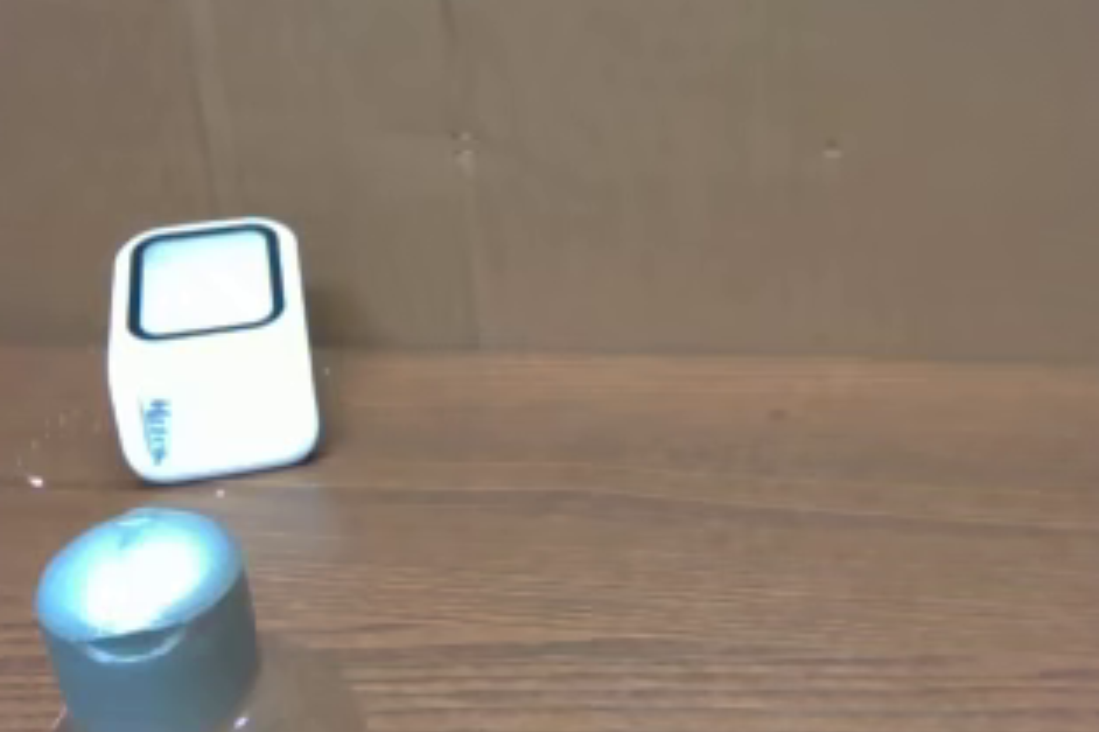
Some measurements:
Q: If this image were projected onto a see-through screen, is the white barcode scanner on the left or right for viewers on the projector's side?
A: left
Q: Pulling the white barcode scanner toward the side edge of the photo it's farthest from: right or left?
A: right
